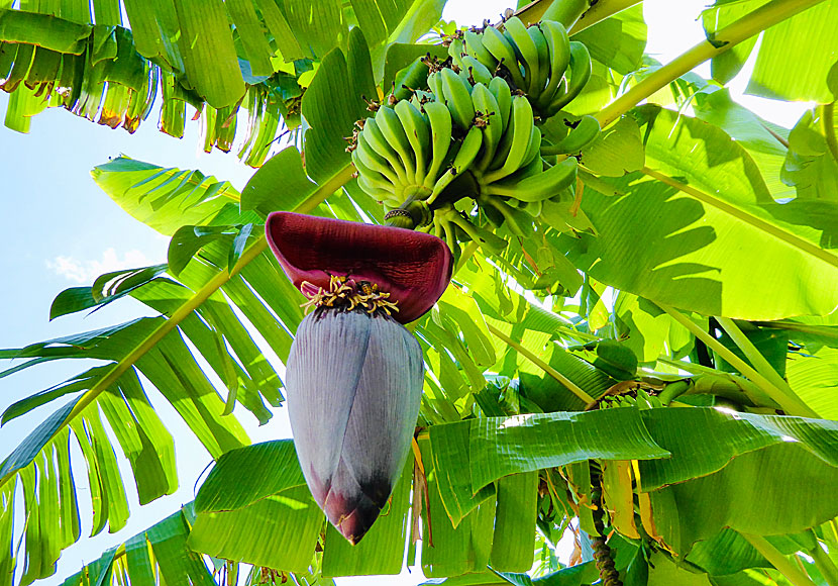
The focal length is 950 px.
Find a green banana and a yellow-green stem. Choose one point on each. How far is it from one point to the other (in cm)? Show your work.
Green banana: pixel (536, 183), depth: about 132.5 cm
Yellow-green stem: pixel (742, 368), depth: about 198.8 cm
Offset across the image: about 59.9 cm
Depth offset = 198.8 - 132.5 = 66.3 cm
Straight-line distance = sqrt(offset across the image^2 + depth offset^2) = sqrt(59.9^2 + 66.3^2) = 89.4 cm
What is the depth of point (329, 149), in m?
1.724
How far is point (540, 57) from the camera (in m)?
1.467
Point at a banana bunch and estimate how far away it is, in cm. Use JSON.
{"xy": [459, 157], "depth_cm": 130.7}
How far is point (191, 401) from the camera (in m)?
2.018
